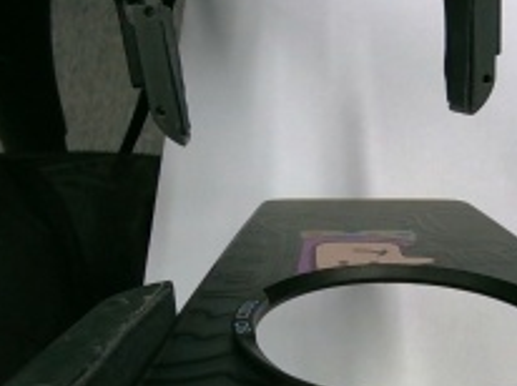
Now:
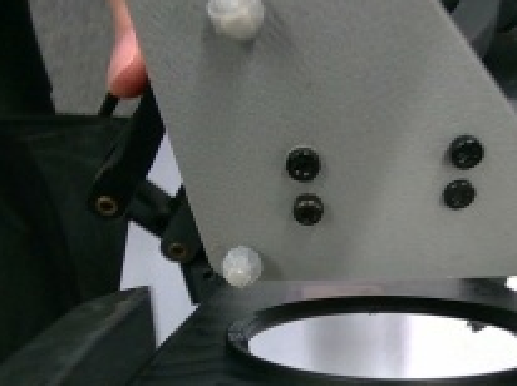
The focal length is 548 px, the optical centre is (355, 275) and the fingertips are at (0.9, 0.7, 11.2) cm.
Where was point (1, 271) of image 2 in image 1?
[24, 265]
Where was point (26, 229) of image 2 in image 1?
[47, 232]
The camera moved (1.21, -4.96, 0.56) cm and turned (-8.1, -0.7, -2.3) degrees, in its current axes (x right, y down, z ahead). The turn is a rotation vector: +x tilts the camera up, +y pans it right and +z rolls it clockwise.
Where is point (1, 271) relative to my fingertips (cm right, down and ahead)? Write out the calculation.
Match in image 1: (24, 265)
Lens distortion: small
Without the rotation = (24, 265) rotated by (8.1, 0.7, 2.3) degrees = (31, 174)
Disparity in y = 174 − 271 = -97 px
Pixels from centre = 174 − 275 = -101 px
Depth = (focal length × move down − pixels from centre × move ahead) / disparity = (548 × (-4.96) − (-101) × 0.56) / (-97) = (-2718.08 − (-56.56)) / (-97) = -2661.52 / (-97) = 27.4 cm
Right of the camera ≈ -17.9 cm
Down from the camera ≈ -0.2 cm
From the fingertips = (right, down, depth) − fingertips = (-17.9, -0.2, 27.4) − (0.9, 0.7, 11.2) = (-18.8, -0.9, 16.2) cm
Between the fingers? no
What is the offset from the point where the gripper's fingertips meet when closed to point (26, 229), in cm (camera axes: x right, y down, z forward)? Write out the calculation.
Match in image 1: (47, 232)
Lens distortion: small
Without the rotation = (47, 232) rotated by (8.1, 0.7, 2.3) degrees = (52, 141)
Disparity in y = 141 − 229 = -88 px
Pixels from centre = 141 − 275 = -134 px
Depth = (focal length × move down − pixels from centre × move ahead) / disparity = (548 × (-4.96) − (-134) × 0.56) / (-88) = (-2718.08 − (-75.04)) / (-88) = -2643.04 / (-88) = 30.0 cm
Right of the camera ≈ -18.2 cm
Down from the camera ≈ -2.5 cm
From the fingertips = (right, down, depth) − fingertips = (-18.2, -2.5, 30.0) − (0.9, 0.7, 11.2) = (-19.1, -3.2, 18.8) cm
Between the fingers? no
